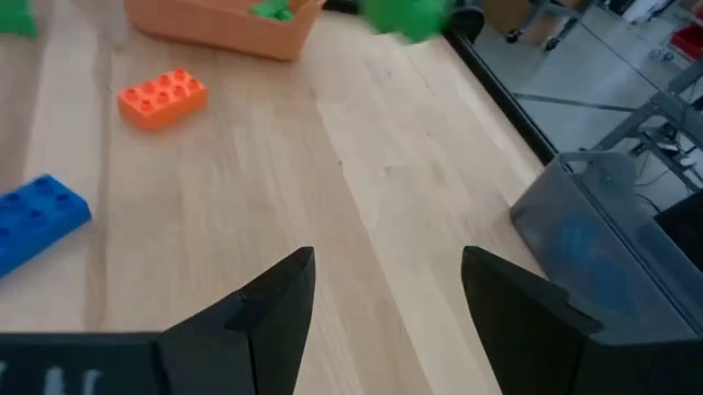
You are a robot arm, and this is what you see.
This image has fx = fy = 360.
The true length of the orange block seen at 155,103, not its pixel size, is 7.0 centimeters.
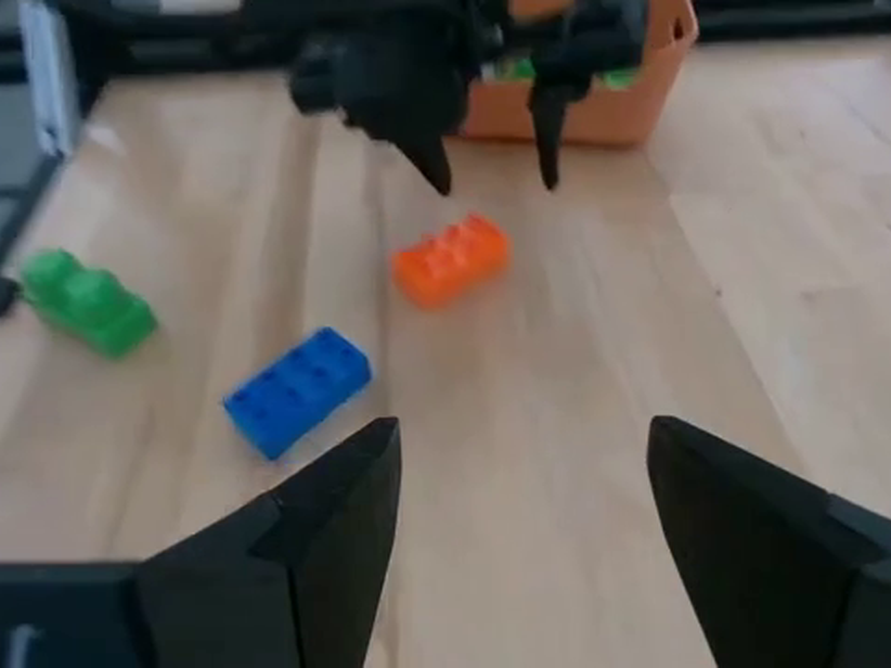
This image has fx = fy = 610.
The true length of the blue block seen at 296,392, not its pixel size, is 6.3 centimeters.
